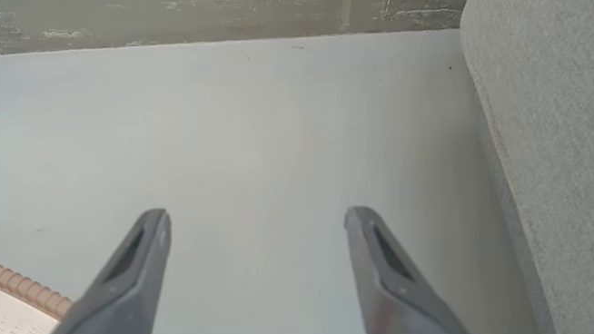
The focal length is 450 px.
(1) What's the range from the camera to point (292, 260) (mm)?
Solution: 360
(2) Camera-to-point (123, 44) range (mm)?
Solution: 523
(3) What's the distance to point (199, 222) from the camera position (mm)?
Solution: 381
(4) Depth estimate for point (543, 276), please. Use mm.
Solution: 245
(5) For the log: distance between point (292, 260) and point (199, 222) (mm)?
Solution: 88
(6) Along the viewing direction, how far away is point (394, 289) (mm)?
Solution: 84
